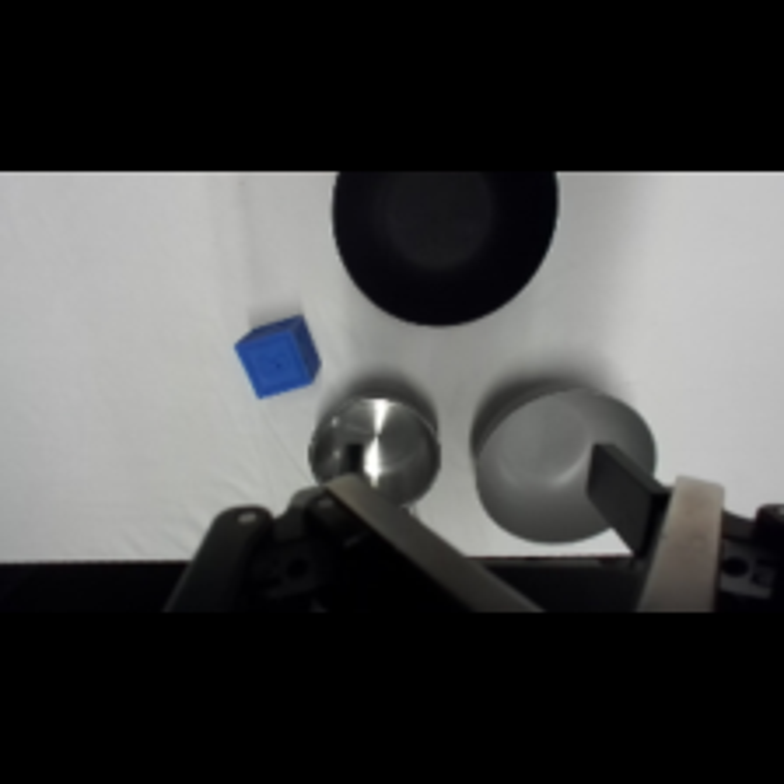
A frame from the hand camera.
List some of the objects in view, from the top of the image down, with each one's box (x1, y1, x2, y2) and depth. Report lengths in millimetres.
1. black bowl: [332, 172, 560, 326], 395 mm
2. blue cube: [234, 318, 322, 399], 390 mm
3. gray bowl: [476, 388, 658, 546], 481 mm
4. gray bowl: [312, 399, 441, 508], 476 mm

